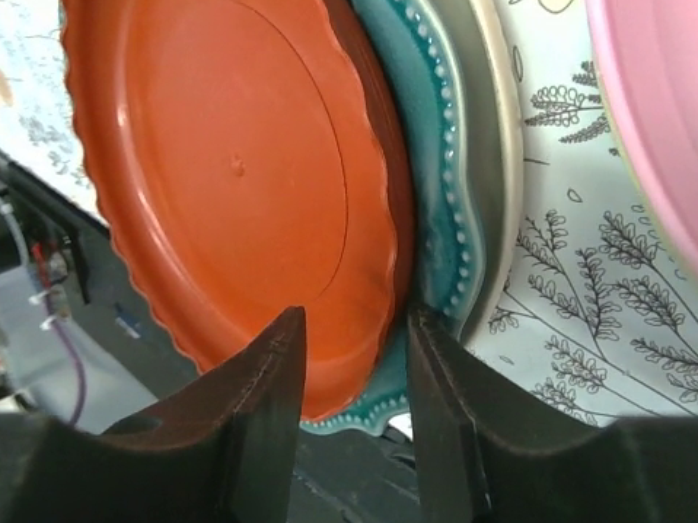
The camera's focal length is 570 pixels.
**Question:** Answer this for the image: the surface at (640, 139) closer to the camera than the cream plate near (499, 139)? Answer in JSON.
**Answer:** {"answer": true}

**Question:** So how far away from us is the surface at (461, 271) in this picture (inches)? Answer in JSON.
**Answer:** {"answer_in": 5}

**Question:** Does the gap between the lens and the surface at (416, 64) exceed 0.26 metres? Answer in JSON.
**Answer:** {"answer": false}

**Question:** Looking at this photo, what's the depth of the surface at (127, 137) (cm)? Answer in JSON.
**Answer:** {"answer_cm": 24}

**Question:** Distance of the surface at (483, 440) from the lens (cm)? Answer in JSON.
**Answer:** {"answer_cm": 6}

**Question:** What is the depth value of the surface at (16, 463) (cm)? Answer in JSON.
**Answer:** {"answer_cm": 3}

